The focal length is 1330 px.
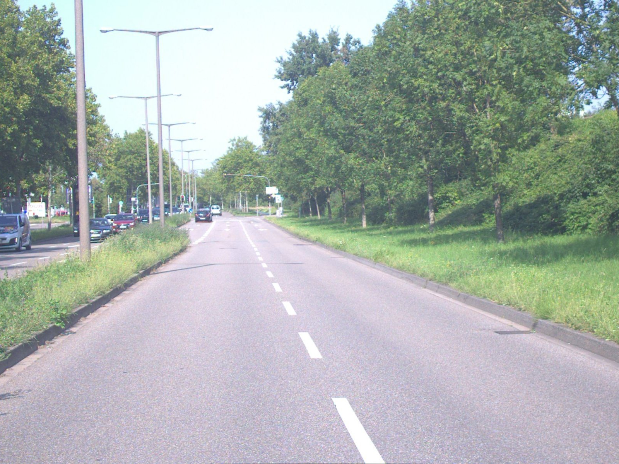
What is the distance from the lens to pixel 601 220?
39.5 metres

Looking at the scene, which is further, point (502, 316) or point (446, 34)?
point (446, 34)

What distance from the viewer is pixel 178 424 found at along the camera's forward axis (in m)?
9.82

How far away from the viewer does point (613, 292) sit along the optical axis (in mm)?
18408

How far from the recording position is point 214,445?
8.99 metres

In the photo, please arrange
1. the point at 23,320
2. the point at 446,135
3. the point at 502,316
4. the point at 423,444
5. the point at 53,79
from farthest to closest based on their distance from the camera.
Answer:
the point at 53,79 → the point at 446,135 → the point at 502,316 → the point at 23,320 → the point at 423,444

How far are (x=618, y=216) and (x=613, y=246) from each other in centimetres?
476

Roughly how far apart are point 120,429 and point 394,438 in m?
2.00

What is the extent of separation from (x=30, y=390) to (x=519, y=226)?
3847cm

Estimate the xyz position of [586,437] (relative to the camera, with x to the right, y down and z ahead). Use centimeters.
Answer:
(193, 143, 925)

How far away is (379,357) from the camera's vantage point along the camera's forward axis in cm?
1423

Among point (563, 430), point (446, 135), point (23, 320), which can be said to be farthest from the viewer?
point (446, 135)

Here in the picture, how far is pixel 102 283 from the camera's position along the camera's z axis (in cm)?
2215

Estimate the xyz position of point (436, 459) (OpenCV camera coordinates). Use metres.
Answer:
(0.80, 1.42, 8.36)

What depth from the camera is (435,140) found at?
1721 inches

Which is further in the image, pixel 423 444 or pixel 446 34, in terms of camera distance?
pixel 446 34

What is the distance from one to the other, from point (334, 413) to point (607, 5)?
55.5ft

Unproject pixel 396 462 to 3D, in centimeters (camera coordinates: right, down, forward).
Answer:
(54, 143, 825)

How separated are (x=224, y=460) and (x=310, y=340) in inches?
301

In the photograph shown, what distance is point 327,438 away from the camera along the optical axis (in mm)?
9152

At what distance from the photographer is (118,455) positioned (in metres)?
8.53

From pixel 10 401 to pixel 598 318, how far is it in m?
7.33

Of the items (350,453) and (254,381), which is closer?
(350,453)
